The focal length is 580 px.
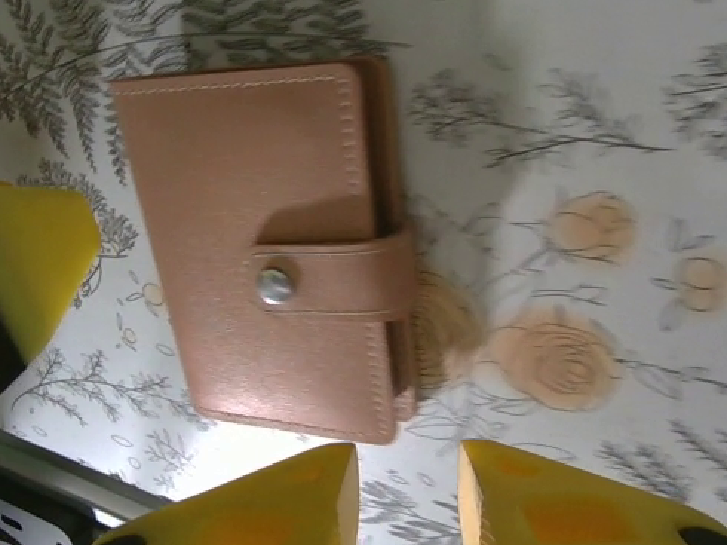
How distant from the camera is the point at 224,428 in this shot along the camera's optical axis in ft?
0.726

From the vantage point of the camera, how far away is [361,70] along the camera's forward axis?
0.424ft

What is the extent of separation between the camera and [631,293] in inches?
5.29

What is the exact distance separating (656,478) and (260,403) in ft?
0.374

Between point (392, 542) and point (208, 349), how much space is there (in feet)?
0.311

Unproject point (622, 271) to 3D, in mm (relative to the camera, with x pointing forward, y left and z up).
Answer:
(133, -61, 0)

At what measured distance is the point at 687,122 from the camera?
11.5 cm

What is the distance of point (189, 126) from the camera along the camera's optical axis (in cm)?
14.7

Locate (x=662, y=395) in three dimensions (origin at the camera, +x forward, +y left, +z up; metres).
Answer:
(0.141, -0.075, -0.031)

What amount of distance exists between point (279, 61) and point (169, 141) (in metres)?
0.035

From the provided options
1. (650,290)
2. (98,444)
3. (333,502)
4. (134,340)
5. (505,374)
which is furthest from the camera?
(98,444)

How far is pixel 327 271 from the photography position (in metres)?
0.145

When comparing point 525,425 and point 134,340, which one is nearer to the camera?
point 525,425

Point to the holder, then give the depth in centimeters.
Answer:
(258,190), 14.6 centimeters

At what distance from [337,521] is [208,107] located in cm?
10.5

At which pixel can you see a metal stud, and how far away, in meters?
(275,284), 0.152 meters

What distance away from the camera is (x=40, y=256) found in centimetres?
11.9

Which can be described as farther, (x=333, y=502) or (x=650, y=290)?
(x=650, y=290)

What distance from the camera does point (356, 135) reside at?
13.2 centimetres
